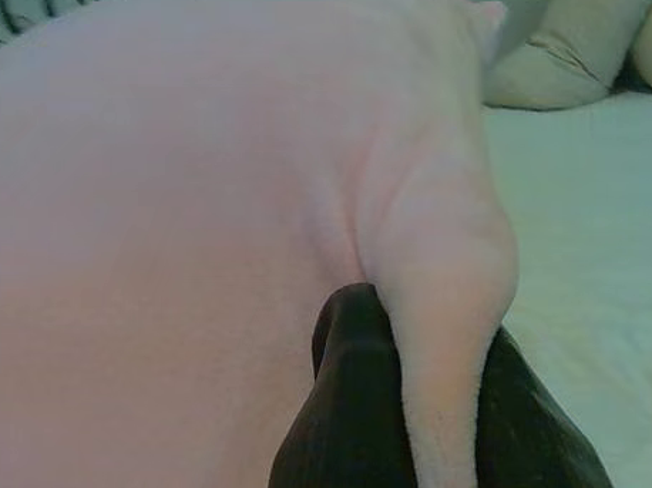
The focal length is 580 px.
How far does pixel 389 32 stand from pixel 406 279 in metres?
0.092

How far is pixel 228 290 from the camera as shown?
11.4cm

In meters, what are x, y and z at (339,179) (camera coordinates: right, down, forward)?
(0.003, -0.013, 0.118)

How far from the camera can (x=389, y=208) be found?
10.2 cm

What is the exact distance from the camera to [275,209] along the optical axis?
122 mm

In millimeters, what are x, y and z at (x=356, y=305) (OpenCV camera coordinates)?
(4, 9, 80)

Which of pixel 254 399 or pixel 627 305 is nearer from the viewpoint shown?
pixel 254 399

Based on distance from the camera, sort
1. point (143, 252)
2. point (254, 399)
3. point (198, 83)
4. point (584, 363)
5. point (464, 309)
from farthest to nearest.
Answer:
1. point (584, 363)
2. point (198, 83)
3. point (143, 252)
4. point (254, 399)
5. point (464, 309)

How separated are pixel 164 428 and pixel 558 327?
41.4cm

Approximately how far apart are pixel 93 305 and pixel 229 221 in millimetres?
32

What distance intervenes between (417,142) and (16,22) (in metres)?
0.500

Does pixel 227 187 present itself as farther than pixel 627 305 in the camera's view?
No

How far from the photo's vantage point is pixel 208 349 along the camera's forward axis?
108 millimetres

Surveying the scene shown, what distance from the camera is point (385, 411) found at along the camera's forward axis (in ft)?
0.200

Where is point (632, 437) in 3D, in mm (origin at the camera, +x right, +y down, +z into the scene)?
(190, 120, 343)

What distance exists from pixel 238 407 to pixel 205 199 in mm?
48

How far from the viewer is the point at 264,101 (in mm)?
139

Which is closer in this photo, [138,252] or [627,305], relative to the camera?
[138,252]

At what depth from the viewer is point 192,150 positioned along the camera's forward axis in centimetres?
13.6

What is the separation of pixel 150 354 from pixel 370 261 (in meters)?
0.047

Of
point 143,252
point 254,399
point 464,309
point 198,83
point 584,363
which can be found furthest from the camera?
point 584,363

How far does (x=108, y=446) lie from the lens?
0.338 feet

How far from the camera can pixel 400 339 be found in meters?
0.070
